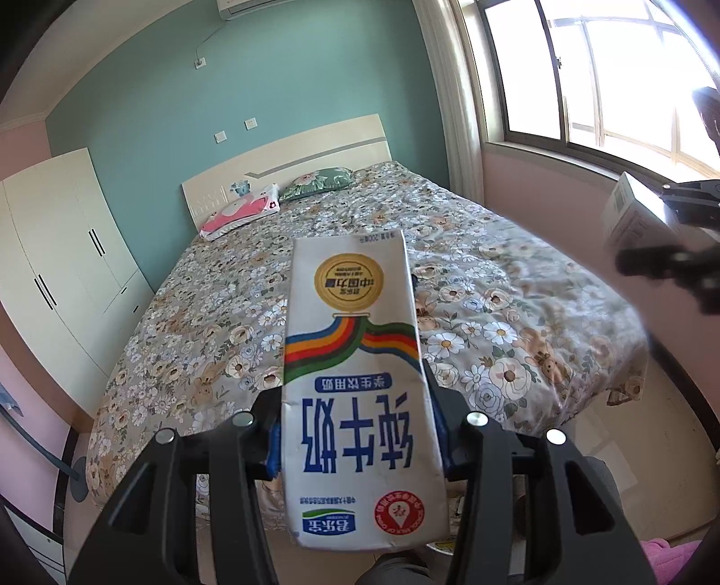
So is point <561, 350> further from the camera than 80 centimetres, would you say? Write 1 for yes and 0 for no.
0
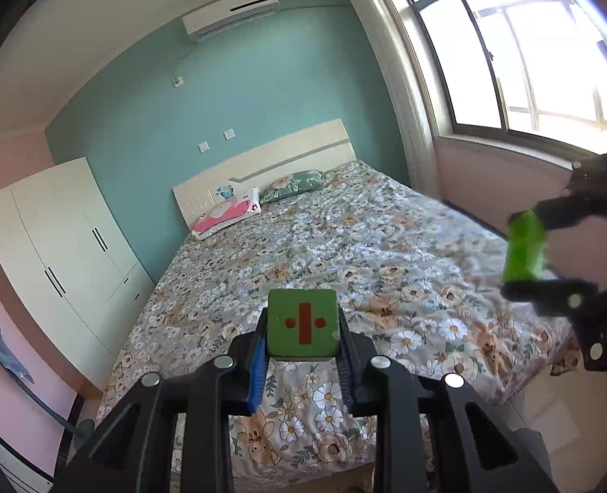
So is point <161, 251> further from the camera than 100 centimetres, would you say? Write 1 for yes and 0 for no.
1
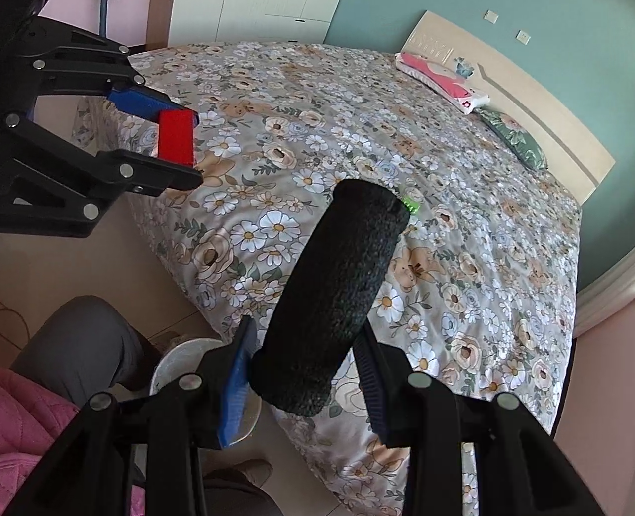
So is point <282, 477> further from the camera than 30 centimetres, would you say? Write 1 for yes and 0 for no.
1
